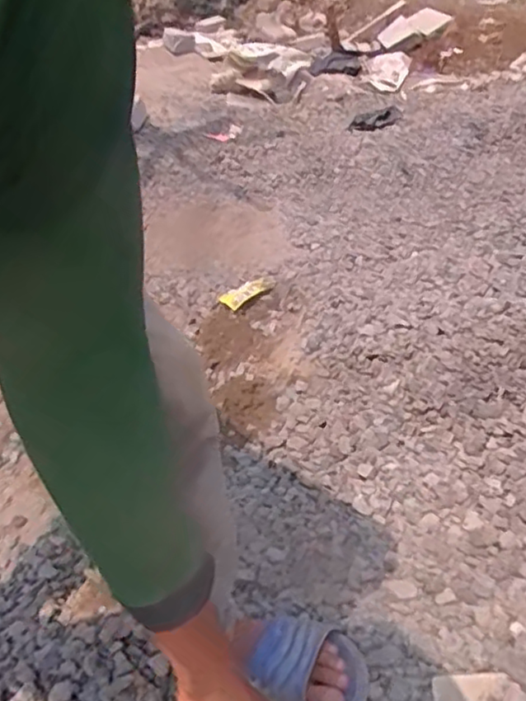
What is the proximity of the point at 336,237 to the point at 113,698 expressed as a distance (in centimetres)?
139.4

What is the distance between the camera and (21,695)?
0.858 metres

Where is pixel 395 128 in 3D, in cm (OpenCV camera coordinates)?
(56.8, -95.5, 274.4)

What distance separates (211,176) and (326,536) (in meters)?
1.783

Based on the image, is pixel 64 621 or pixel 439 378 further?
pixel 439 378

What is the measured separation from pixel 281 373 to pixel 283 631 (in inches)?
24.46

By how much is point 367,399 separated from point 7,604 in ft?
2.302

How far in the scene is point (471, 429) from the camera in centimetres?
108.3

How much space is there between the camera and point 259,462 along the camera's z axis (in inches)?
47.95

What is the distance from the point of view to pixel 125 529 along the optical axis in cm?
46.0

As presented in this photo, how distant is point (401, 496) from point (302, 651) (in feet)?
0.974

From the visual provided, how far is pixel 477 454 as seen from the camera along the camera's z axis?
1.046 metres

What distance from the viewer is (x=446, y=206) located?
2124 millimetres

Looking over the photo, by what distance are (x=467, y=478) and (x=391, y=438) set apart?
134mm

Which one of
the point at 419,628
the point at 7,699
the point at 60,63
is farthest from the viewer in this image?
the point at 7,699

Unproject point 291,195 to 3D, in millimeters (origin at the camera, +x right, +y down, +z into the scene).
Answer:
(101, -549, 2258)

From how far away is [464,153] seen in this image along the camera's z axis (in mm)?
2452

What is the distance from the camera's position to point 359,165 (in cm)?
248.8

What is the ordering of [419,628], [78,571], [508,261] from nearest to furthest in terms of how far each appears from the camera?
[419,628]
[78,571]
[508,261]

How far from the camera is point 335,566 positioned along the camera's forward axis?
3.014 ft

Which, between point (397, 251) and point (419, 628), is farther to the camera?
point (397, 251)

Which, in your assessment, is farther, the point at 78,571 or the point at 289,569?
the point at 78,571

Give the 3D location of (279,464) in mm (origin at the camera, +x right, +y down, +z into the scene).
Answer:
(30, 210, 1188)
